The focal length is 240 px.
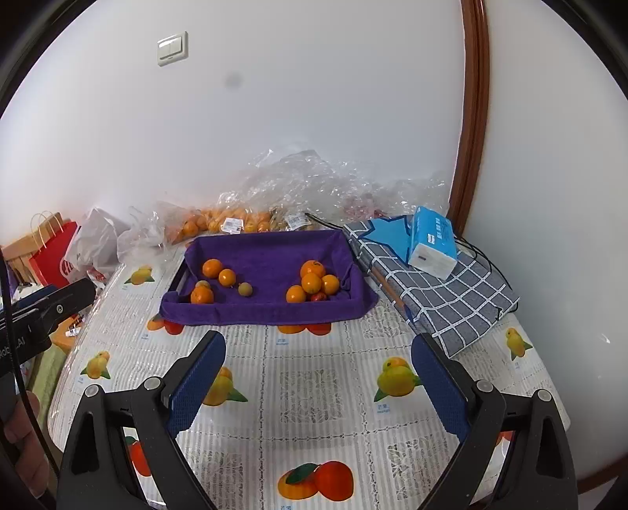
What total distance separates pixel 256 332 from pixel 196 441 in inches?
7.40

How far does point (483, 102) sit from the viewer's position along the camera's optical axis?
1.355 ft

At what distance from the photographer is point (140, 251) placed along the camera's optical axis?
1.675 feet

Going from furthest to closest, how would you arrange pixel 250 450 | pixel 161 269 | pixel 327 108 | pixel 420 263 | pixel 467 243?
1. pixel 467 243
2. pixel 327 108
3. pixel 161 269
4. pixel 420 263
5. pixel 250 450

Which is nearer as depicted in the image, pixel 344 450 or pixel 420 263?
pixel 344 450

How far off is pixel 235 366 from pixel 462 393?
304 mm

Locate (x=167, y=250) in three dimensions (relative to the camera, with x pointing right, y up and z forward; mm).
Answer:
(-372, 42, 511)

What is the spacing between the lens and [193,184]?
1.895ft

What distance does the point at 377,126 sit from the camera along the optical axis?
0.53 meters

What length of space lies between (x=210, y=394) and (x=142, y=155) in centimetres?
65.0

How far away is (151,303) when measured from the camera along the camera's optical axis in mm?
384

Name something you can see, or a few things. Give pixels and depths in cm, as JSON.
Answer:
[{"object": "purple towel", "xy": [271, 247], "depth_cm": 50.6}, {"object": "blue tissue pack", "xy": [432, 243], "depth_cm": 39.5}, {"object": "small red fruit", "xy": [319, 297], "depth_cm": 37.8}, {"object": "checked cloth bag", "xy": [444, 290], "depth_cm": 39.4}]

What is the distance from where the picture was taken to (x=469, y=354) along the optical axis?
302 millimetres

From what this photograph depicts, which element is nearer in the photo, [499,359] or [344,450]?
[344,450]

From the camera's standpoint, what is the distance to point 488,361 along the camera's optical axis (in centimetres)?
28.6

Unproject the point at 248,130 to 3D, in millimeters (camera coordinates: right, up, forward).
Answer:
(-174, 341, 513)

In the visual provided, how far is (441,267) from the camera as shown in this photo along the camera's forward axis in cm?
40.5

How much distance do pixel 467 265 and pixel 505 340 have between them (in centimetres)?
17.9
